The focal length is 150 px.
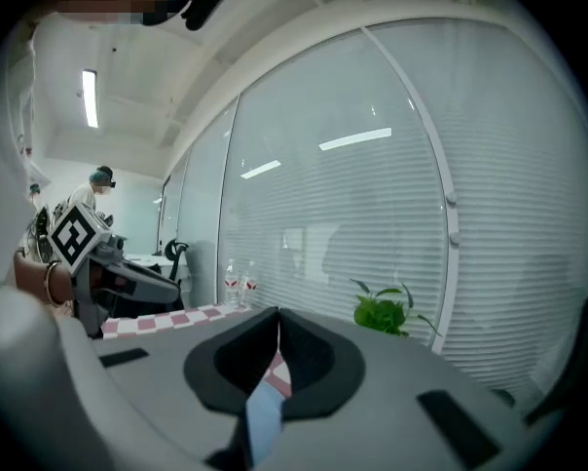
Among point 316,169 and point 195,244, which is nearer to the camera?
point 316,169

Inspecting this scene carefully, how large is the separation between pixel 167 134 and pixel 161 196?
55.52 inches

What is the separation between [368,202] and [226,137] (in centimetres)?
114.9

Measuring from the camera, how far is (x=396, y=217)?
1.313 ft

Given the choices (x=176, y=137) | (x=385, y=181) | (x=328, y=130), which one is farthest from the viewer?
(x=176, y=137)

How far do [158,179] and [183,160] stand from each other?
1.651 metres

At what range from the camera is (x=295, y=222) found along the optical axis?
594 mm

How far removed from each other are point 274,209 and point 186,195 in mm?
1366

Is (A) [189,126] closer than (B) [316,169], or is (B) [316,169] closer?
(B) [316,169]

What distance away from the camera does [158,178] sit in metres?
2.451

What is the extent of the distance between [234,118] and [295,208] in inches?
40.05

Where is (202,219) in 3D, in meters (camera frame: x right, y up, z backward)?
(-0.728, 0.127, -1.051)

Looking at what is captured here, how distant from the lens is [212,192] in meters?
0.991

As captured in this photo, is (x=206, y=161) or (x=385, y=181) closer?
(x=385, y=181)

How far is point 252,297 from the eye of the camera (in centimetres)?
61.3

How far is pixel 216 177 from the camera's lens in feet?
3.201

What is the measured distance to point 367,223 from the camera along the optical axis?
1.473ft

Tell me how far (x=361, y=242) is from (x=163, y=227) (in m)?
3.066

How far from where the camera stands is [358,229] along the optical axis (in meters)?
0.464

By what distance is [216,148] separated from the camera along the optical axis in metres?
1.051

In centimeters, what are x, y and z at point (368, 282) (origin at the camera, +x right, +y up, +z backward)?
(23.9, -14.8, -43.5)

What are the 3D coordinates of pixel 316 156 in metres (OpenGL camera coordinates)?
(0.095, 0.319, -0.553)

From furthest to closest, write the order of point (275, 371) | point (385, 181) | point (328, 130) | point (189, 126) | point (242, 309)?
1. point (189, 126)
2. point (242, 309)
3. point (328, 130)
4. point (385, 181)
5. point (275, 371)
